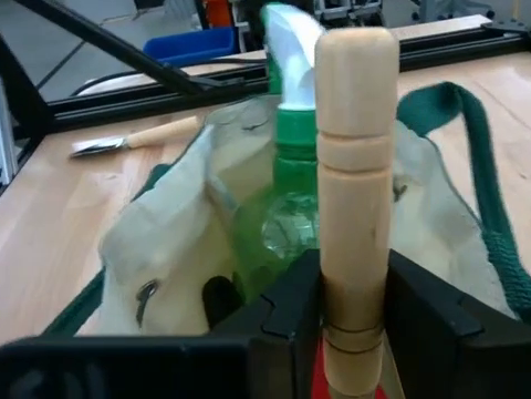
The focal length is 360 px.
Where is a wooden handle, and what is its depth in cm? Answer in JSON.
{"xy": [356, 50], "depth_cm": 6.4}
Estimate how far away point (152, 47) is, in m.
2.096
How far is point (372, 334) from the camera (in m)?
0.091
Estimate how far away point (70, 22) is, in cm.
42.2
